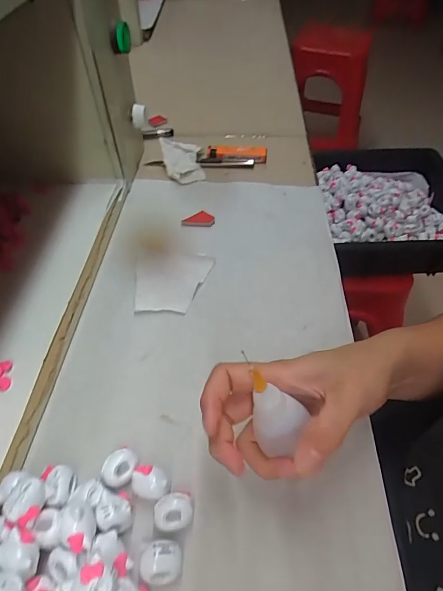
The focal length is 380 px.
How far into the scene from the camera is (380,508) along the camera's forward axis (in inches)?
9.41

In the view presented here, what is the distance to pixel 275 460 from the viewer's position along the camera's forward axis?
0.728 ft

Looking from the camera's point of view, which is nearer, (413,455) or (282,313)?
(413,455)

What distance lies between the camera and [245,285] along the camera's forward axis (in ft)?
1.222

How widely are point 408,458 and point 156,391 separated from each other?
0.623 ft

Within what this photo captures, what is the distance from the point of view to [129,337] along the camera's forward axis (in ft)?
1.103

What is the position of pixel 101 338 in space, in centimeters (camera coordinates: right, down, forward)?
(-10.7, 3.9, 33.5)

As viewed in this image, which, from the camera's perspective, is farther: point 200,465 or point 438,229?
point 438,229

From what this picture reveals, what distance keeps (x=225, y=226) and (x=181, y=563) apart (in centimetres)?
31.7

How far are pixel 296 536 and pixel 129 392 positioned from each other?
0.161 meters

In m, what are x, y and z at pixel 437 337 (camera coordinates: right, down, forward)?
(0.161, 0.031, 0.280)

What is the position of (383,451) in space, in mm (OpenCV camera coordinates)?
(115, 110, 263)

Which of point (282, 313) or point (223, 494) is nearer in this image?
point (223, 494)

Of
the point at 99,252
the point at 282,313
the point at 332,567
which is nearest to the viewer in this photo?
the point at 332,567

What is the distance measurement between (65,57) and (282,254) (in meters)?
0.293

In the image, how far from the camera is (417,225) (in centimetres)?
73.9

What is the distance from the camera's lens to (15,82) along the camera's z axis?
0.427 metres

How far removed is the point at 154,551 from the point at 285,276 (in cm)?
25.6

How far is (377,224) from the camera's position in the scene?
69.3 cm

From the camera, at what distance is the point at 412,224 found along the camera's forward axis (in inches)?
28.82

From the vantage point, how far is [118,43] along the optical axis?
1.369 ft

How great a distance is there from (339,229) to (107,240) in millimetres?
451

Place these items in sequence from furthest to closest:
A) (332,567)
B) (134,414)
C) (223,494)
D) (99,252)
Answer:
(99,252) → (134,414) → (223,494) → (332,567)
